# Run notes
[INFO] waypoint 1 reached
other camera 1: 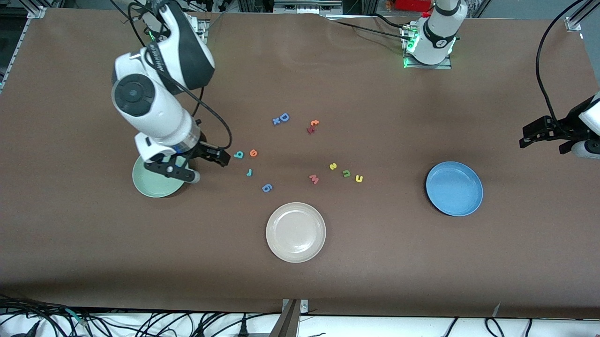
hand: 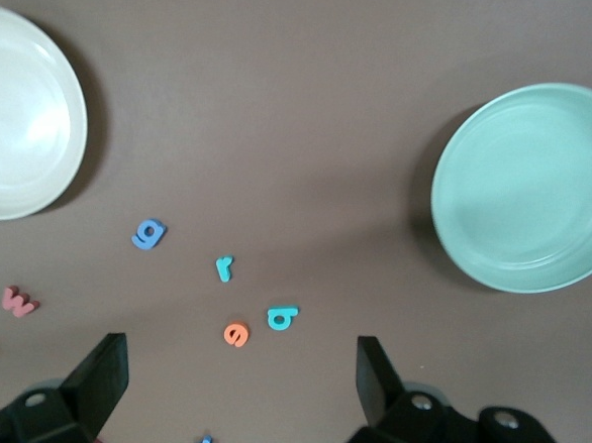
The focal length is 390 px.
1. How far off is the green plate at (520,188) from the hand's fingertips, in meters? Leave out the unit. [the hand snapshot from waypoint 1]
0.344
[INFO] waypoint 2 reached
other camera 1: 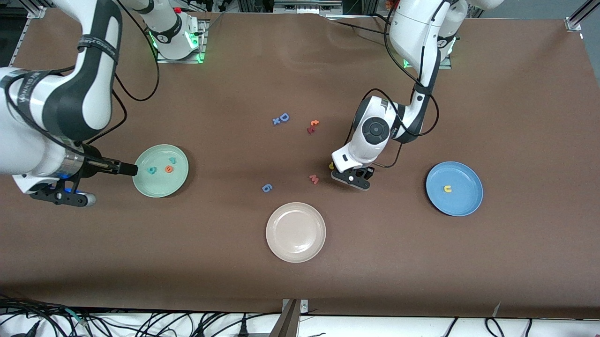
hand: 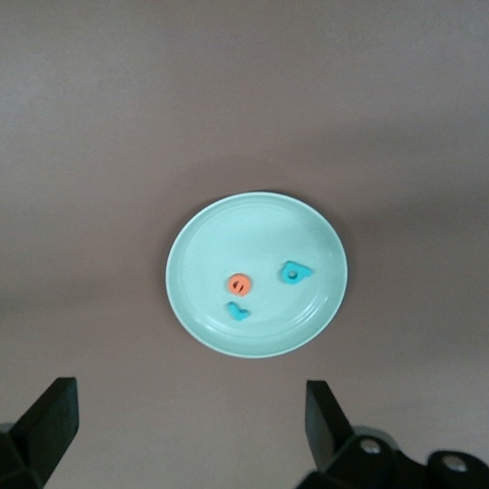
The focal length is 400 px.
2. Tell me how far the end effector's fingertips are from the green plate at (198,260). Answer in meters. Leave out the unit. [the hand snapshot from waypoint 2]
0.284
